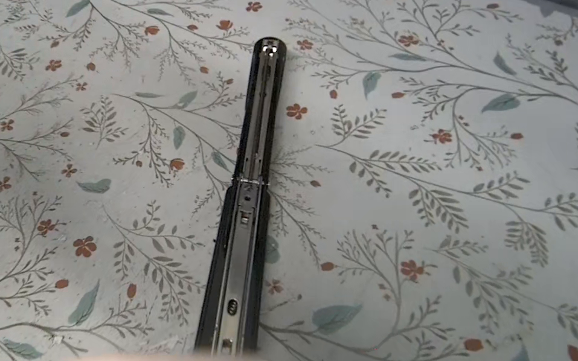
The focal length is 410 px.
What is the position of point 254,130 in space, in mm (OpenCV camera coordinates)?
(-28, -35, 307)

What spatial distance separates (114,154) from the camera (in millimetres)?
307

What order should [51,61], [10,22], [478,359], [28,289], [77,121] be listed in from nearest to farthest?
[28,289] < [478,359] < [77,121] < [51,61] < [10,22]

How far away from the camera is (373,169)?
336mm

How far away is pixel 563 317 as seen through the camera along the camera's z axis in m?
0.295

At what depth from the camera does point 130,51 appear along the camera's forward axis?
1.240 feet

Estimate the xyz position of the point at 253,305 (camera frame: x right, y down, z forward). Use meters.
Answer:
(-0.023, 0.070, 0.249)

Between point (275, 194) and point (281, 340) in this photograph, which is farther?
point (275, 194)

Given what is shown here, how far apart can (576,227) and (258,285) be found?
21.1 centimetres

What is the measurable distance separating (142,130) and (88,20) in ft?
0.548

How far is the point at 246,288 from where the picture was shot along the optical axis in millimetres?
237

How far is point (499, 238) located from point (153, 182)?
23.4 cm

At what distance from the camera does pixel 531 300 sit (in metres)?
0.299

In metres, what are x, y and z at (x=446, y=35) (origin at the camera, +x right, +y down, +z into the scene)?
(0.131, -0.122, 0.433)

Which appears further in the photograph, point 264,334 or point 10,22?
point 10,22

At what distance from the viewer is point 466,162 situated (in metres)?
0.353

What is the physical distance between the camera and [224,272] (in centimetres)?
24.1

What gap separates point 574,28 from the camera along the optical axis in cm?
45.3

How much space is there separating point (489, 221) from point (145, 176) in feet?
0.781

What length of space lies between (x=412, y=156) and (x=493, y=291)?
0.329ft

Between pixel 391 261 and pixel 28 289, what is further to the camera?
pixel 391 261

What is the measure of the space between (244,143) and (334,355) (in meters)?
0.140

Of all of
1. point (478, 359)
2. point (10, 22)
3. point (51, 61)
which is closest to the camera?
point (478, 359)
